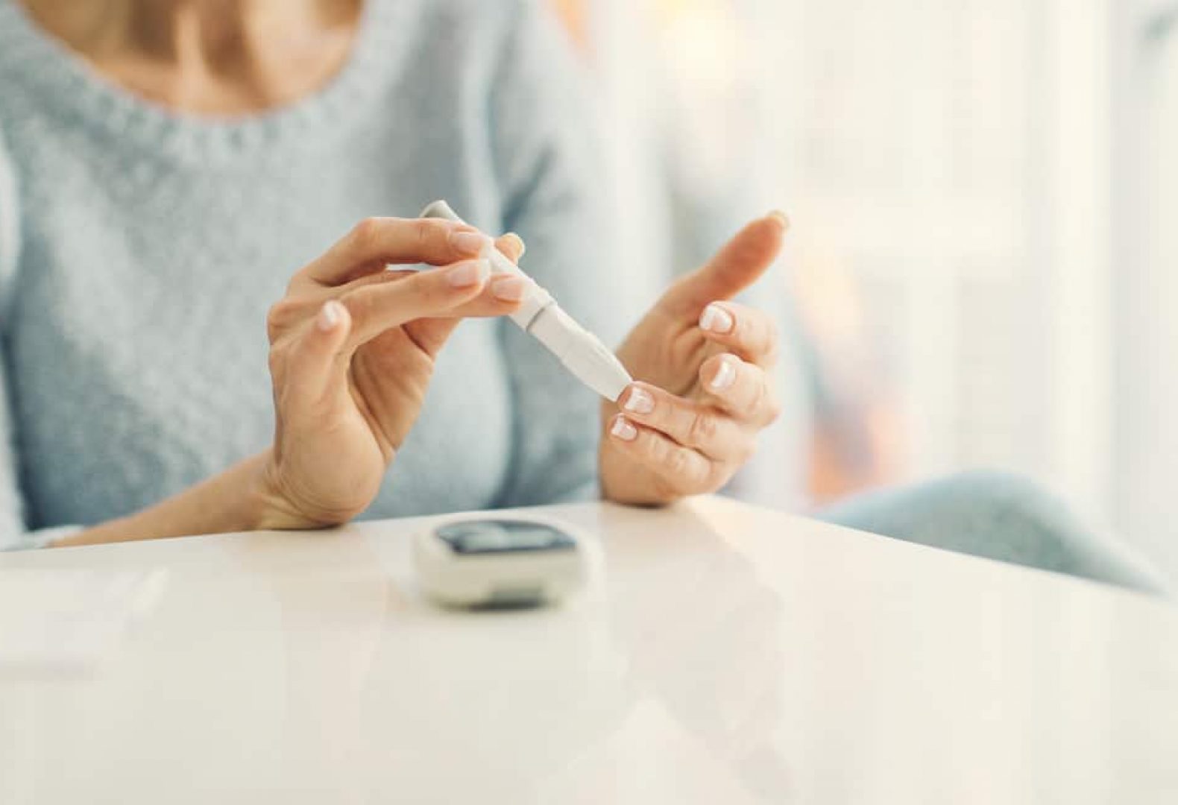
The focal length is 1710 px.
What distance is the spot at (48,402) from the camera at? Use a full sentence.

In this image, the depth of the spot at (48,402) is roughly 85.2 cm.

Which is further into the scene, the spot at (214,109) or the blood glucose meter? Use a full sentence.

Of the spot at (214,109) and the blood glucose meter, the one farther from the camera is the spot at (214,109).

Compare the spot at (183,258) with the lancing device: which one is closer to the camera? Use a full sentence.

Comparing the spot at (183,258) with the lancing device, the nearer to the camera is the lancing device.

